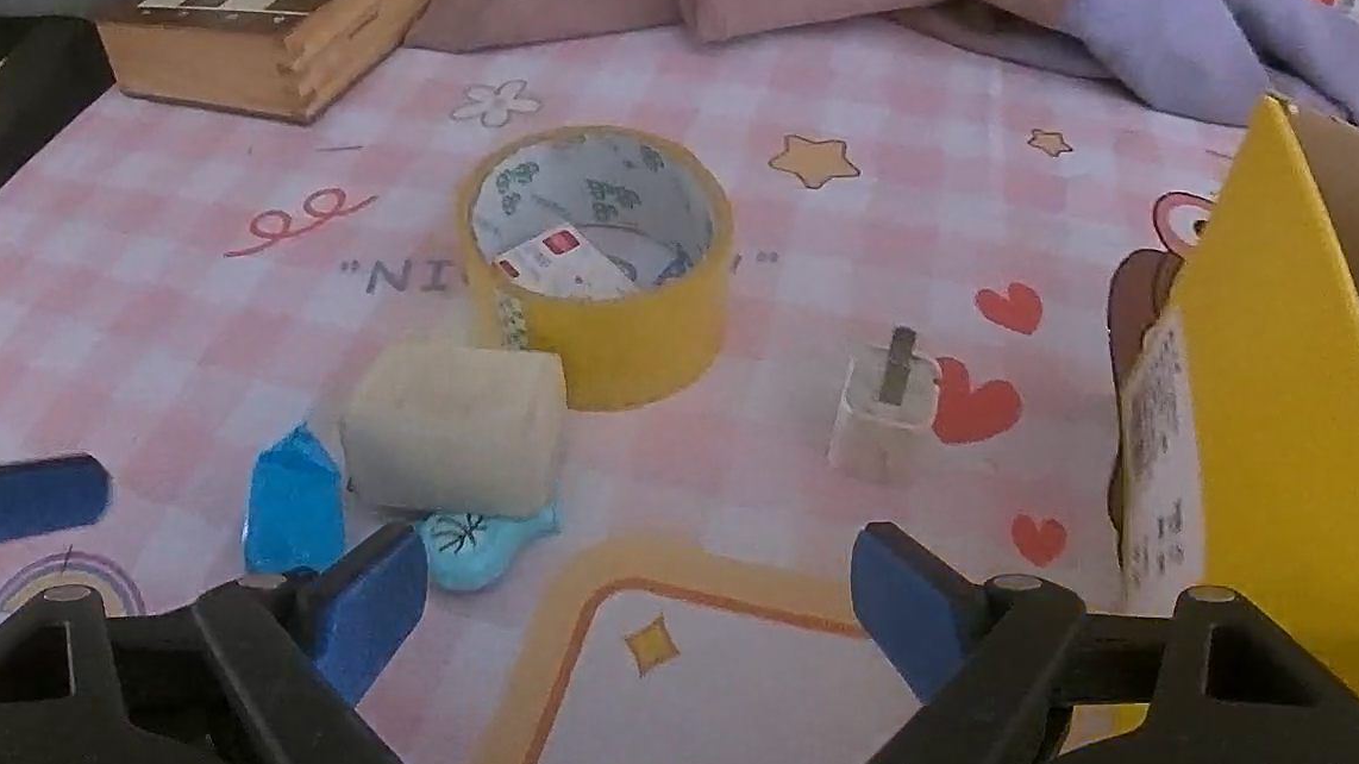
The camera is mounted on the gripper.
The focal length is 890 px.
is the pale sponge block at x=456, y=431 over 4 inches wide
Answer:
No.
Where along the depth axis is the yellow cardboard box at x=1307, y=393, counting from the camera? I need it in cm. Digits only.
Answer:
13.8
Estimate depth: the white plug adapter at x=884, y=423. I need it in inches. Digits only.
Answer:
9.1
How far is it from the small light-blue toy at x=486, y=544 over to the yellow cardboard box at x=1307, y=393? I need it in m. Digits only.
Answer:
0.199
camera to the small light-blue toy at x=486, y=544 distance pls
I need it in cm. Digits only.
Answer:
22.8
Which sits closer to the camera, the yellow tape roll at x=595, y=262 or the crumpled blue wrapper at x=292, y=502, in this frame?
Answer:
crumpled blue wrapper
